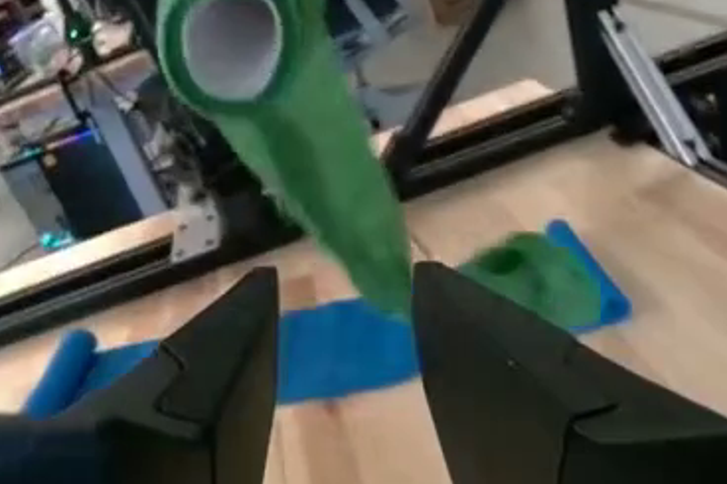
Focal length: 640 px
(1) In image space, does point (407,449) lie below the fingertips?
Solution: Yes.
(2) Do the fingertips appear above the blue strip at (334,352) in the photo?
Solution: Yes.
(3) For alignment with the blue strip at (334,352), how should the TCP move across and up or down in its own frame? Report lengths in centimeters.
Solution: Shift 2.2 centimetres to the right and 22.1 centimetres down.
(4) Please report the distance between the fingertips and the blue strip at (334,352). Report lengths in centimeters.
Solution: I estimate 37.4 centimetres.
